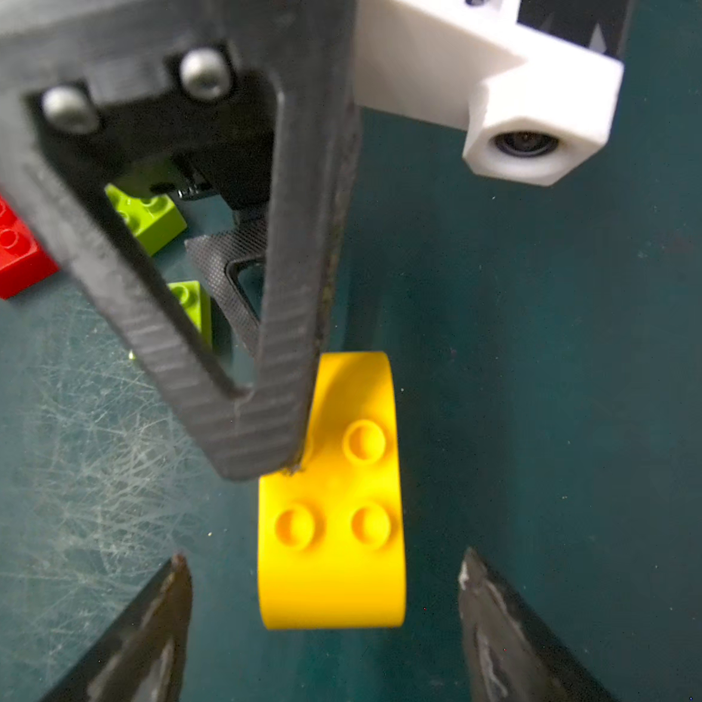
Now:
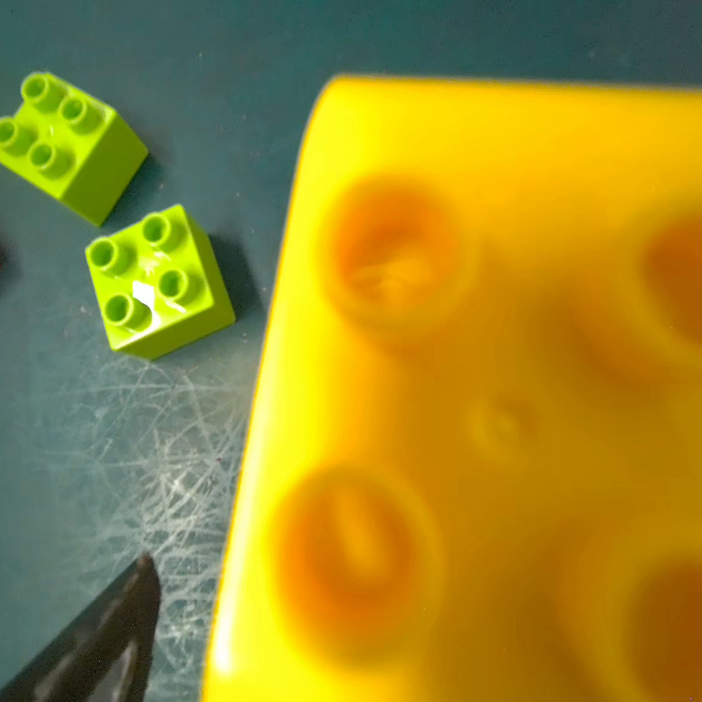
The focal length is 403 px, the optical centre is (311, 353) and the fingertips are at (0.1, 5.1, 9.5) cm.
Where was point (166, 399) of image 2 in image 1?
[151, 396]
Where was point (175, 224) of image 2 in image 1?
[192, 293]
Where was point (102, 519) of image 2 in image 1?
[85, 463]
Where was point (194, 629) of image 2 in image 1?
[127, 551]
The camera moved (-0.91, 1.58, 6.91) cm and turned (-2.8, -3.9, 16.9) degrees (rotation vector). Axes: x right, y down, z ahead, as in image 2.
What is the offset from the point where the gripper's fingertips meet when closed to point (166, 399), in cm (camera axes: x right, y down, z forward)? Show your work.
Same point in image 1: (151, 396)
Lens distortion: small
Corrected for the turn = (151, 396) rotated by (2.8, 3.9, -16.9) degrees = (198, 415)
Shift in x = 198 - 166 = 32 px
Pixels from centre = 198 - 311 = -113 px
Depth = (focal length · move right - pixels from centre · move ahead) / shift = (403 · (-0.91) - (-113) · 6.91) / 32 = (-366.73 - (-780.83)) / 32 = 414.1 / 32 = 12.9 cm
Right of the camera = (x - centre x) · depth / focal length = (166 - 311) · 12.9 / 403 = -4.6 cm
Down from the camera = (y - centre y) · depth / focal length = (399 - 353) · 12.9 / 403 = 1.5 cm
Offset = (right, down, depth) - fingertips = (-4.6, 1.5, 12.9) - (0.1, 5.1, 9.5) = (-4.7, -3.6, 3.4) cm
If I closed now, would that point be between the fingertips? no
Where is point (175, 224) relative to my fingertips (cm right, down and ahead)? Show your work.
Same point in image 1: (192, 293)
Lens distortion: small
Corrected for the turn = (192, 293) rotated by (2.8, 3.9, -16.9) degrees = (205, 307)
Shift in y = 307 - 224 = 83 px
Pixels from centre = 307 - 353 = -46 px
Depth = (focal length · move down - pixels from centre · move ahead) / shift = (403 · 1.58 - (-46) · 6.91) / 83 = (636.74 - (-317.86)) / 83 = 954.6 / 83 = 11.5 cm
Right of the camera ≈ -3.9 cm
Down from the camera ≈ -3.4 cm
Offset = (right, down, depth) - fingertips = (-3.9, -3.4, 11.5) - (0.1, 5.1, 9.5) = (-4.0, -8.5, 2.0) cm
If I closed now, would that point be between the fingertips? no
